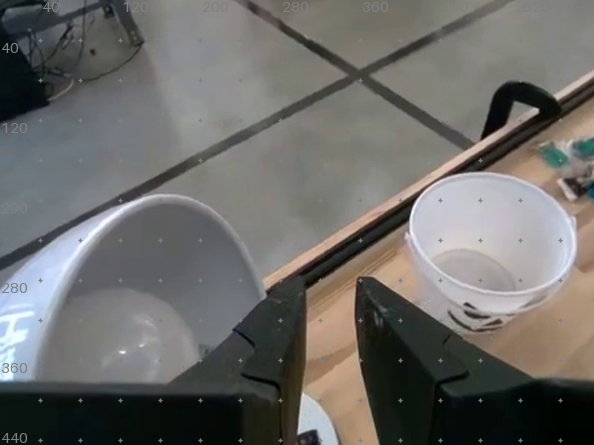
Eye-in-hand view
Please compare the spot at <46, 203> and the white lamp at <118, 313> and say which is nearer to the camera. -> the white lamp at <118, 313>
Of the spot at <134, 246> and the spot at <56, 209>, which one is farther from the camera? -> the spot at <56, 209>
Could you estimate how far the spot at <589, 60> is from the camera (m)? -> 2.20 m
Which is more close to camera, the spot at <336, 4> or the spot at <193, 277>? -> the spot at <193, 277>
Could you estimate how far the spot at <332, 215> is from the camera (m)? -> 1.76 m
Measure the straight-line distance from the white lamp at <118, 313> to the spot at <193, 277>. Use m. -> 0.05 m
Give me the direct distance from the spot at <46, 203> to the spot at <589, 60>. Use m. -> 2.79 m
